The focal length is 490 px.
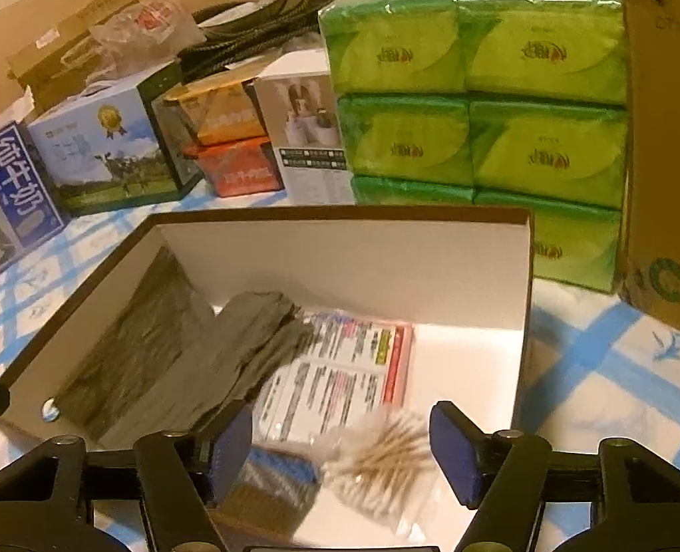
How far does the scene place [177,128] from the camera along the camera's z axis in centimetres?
67.1

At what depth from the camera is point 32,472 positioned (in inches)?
2.87

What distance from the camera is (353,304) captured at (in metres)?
0.425

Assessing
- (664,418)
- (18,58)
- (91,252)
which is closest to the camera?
(664,418)

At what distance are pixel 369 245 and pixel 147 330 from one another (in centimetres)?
22.0

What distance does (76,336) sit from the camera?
36.9cm

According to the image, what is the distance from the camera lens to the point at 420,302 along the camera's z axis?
0.397m

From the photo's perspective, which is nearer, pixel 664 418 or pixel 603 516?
pixel 603 516

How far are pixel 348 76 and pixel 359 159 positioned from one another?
0.084 m

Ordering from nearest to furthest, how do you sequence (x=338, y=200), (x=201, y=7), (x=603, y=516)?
(x=603, y=516) → (x=338, y=200) → (x=201, y=7)

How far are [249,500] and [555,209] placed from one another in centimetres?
32.1

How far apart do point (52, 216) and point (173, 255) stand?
48.3 centimetres

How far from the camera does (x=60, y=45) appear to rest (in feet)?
3.658

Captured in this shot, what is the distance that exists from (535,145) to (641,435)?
231 millimetres

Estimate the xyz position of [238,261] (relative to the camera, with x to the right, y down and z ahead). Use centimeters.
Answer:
(-9.1, -1.3, 44.5)

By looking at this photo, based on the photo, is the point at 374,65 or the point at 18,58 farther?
the point at 18,58

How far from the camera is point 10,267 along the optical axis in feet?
2.443

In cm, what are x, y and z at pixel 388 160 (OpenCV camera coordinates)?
(4.6, -10.8, 45.7)

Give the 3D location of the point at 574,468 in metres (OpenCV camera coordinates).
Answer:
(0.044, 0.035, 0.080)

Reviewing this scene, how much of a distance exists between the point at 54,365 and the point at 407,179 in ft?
1.146

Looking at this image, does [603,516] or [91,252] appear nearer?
[603,516]

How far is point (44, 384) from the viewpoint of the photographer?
1.103 ft

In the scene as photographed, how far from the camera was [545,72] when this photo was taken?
1.074 ft
